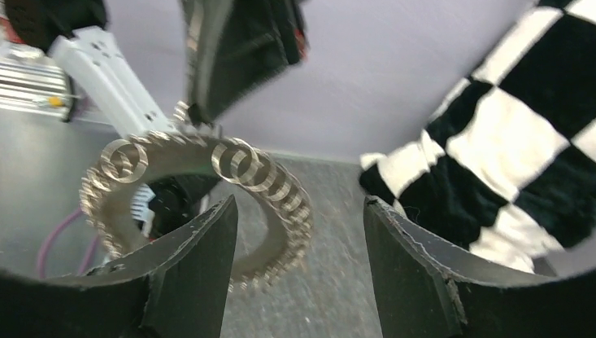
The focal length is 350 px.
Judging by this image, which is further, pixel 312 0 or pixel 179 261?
pixel 312 0

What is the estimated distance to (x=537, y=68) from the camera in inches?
22.20

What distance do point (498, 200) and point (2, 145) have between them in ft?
2.753

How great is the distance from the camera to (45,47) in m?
0.411

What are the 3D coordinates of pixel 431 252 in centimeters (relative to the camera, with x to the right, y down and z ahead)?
(3.3, 2.0, 8.6)

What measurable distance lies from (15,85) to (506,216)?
3.200 feet

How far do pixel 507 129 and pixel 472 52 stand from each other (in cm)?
25.7

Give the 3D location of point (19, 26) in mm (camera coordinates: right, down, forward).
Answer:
(-315, -161, 398)

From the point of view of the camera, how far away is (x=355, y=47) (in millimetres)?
717

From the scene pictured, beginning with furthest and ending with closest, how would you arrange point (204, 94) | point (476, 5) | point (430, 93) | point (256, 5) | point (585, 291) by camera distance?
1. point (430, 93)
2. point (476, 5)
3. point (256, 5)
4. point (204, 94)
5. point (585, 291)

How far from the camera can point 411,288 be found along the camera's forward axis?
0.086m

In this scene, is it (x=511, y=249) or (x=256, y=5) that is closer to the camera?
(x=256, y=5)

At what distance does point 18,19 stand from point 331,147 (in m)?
0.636

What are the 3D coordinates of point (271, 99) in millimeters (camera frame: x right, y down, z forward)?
(-57, -153, 780)

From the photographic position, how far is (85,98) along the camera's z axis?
2.423 feet

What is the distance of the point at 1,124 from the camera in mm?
650

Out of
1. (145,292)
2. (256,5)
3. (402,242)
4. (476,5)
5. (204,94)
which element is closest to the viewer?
(145,292)

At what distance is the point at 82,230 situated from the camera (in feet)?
1.723

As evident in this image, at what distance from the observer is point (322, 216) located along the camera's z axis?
0.672m

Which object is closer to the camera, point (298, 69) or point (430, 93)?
point (298, 69)

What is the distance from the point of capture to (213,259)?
0.111 meters

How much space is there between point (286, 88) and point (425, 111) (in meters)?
0.339

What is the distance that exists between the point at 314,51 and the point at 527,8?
0.438 m
